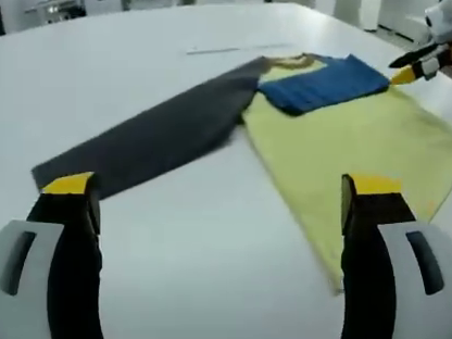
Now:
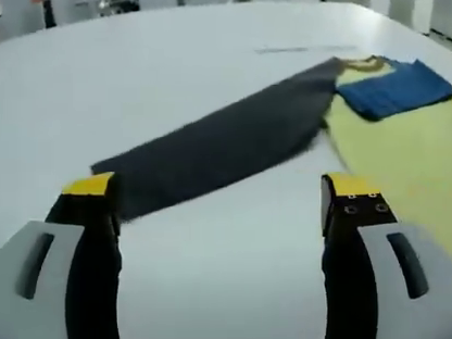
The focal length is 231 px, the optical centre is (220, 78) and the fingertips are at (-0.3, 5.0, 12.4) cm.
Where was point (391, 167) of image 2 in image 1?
[317, 159]
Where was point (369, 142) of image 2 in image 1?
[291, 136]
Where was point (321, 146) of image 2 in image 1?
[238, 141]
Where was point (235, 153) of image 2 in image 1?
[156, 150]
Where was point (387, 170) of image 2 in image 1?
[312, 162]
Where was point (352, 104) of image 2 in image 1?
[274, 101]
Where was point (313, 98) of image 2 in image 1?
[233, 96]
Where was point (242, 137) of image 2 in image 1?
[164, 135]
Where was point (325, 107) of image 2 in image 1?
[245, 104]
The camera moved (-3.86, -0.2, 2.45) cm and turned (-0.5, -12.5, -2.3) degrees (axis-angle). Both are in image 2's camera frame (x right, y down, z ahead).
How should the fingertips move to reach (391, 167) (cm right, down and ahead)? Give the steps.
Match in image 1: (317, 159)
Lens distortion: too large to triangulate
Estimated depth ≈ 19.4 cm
Right of the camera ≈ 19.6 cm
Down from the camera ≈ 10.2 cm
From the fingertips = (right, down, depth) - fingertips = (19.6, 10.2, 19.4) - (-0.3, 5.0, 12.4) = (19.9, 5.2, 7.0) cm
Between the fingers? no
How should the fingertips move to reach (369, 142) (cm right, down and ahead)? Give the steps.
Match in image 1: (291, 136)
Lens distortion: too large to triangulate
Estimated depth ≈ 23.4 cm
Right of the camera ≈ 18.6 cm
Down from the camera ≈ 7.9 cm
From the fingertips = (right, down, depth) - fingertips = (18.6, 7.9, 23.4) - (-0.3, 5.0, 12.4) = (18.9, 2.9, 11.0) cm
Between the fingers? no
